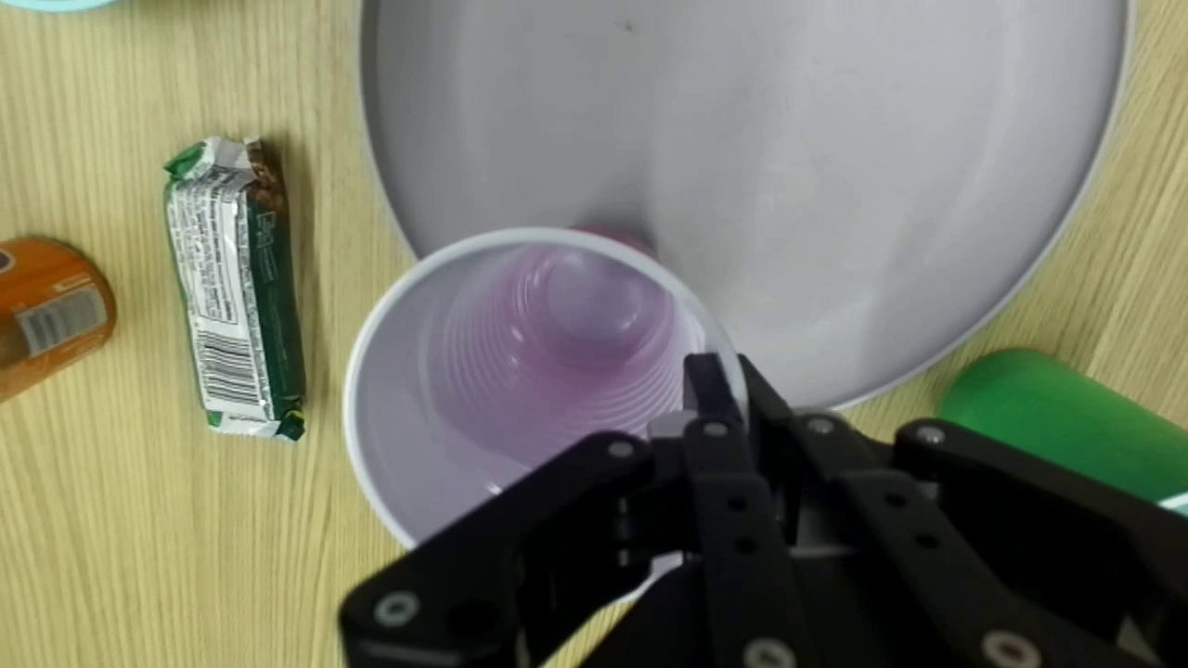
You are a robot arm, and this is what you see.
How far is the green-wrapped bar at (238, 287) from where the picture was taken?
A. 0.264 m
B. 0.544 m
A
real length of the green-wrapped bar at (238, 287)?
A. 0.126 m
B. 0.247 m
A
